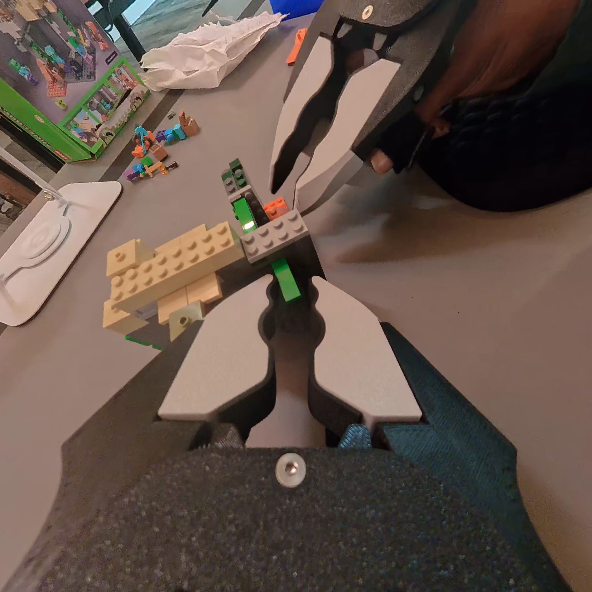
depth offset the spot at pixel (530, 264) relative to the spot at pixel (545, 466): 1.6 inches
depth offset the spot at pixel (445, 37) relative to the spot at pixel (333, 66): -1.5 inches
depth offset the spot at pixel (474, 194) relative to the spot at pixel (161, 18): -131.8 inches
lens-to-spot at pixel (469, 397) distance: 5.6 inches
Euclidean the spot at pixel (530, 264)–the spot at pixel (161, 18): 217.3 inches
